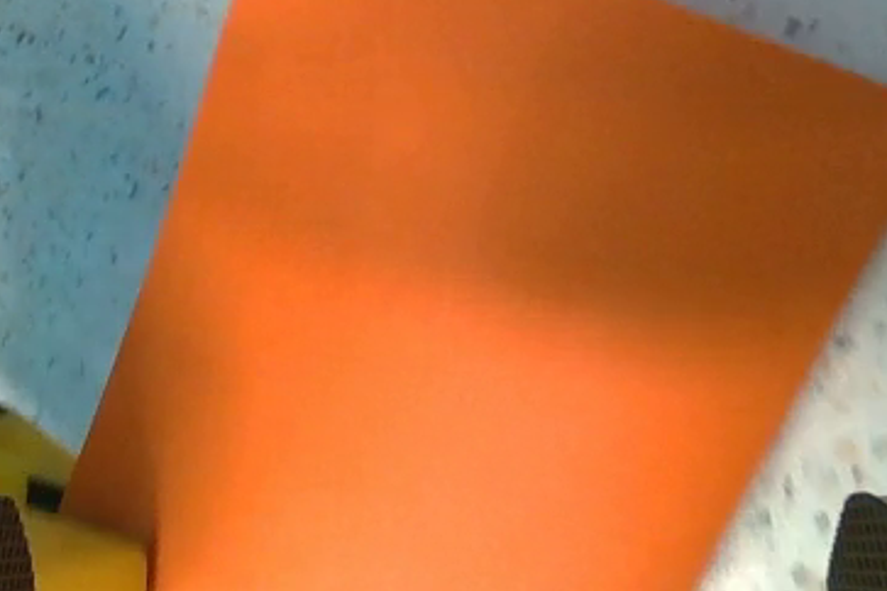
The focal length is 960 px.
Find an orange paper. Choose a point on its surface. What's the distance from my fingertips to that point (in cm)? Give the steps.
Where the fingertips would meet: pixel (430, 545), depth ≈ 9.3 cm
Orange paper: pixel (519, 240), depth ≈ 13.0 cm
Forward = object depth - fingertip depth = 13.0 - 9.3 = 3.7 cm
Right of the fingertips ≈ 1.3 cm
Down from the fingertips ≈ -2.8 cm
Straight-line distance = sqrt(forward^2 + right^2 + down^2) = sqrt(3.7^2 + 1.3^2 + (-2.8)^2) = 4.8 cm
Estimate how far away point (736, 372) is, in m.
0.122
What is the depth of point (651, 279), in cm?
12.4
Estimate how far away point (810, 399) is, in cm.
12.1
